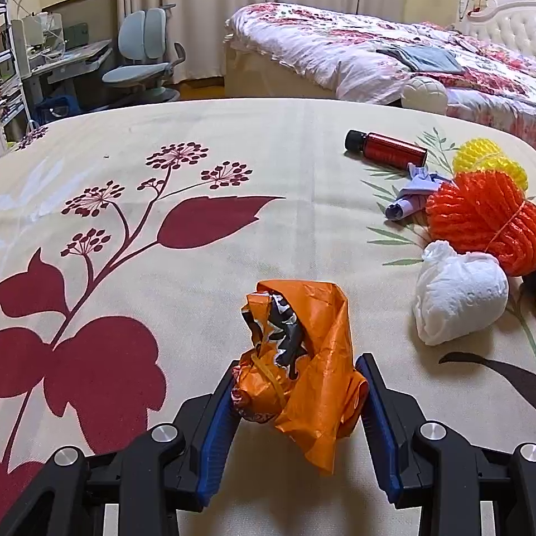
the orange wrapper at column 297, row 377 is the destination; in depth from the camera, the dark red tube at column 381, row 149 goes closer
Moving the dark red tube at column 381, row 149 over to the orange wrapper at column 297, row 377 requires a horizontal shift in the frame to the left.
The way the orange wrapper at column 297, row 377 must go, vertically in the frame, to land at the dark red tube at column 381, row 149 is up.
